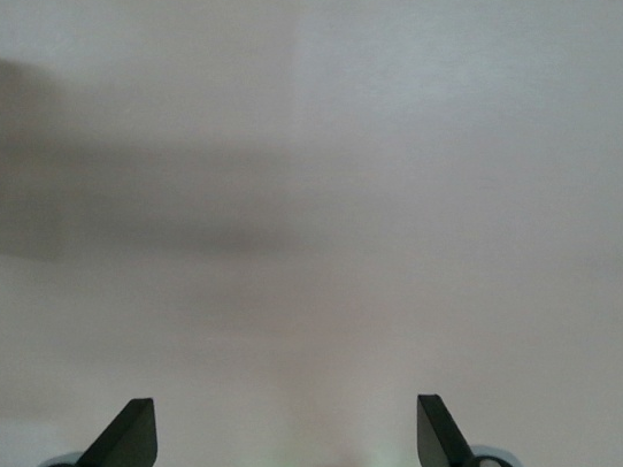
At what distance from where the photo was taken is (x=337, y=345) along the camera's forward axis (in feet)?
2.041

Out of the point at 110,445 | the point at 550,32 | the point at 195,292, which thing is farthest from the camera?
the point at 195,292

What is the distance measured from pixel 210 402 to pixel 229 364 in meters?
0.075

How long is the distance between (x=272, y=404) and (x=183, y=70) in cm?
47.3

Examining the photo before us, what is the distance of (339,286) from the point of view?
1.954ft

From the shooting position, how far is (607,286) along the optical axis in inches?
22.68

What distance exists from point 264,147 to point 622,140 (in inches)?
16.83

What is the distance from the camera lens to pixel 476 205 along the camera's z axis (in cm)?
55.4

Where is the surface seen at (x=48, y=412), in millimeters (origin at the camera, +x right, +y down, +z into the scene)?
(-407, 277, 683)

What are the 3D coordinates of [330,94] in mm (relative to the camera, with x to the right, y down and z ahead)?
(22, -162, 525)

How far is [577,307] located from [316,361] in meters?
0.363

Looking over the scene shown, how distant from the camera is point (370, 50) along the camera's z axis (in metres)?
0.508

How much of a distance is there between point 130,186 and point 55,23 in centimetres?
20.1

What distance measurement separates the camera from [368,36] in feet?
1.654

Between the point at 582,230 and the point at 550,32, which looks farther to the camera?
the point at 582,230

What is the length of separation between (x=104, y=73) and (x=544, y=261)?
1.952 ft

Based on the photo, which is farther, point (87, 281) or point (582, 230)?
point (87, 281)

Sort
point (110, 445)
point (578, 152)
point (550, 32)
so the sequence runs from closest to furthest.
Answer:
1. point (110, 445)
2. point (550, 32)
3. point (578, 152)

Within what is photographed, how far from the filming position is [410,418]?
2.142 ft

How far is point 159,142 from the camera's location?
55.1 cm

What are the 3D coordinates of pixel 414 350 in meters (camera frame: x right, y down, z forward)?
(0.144, 0.164, 0.618)

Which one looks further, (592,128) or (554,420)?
(554,420)

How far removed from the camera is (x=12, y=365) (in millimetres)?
660
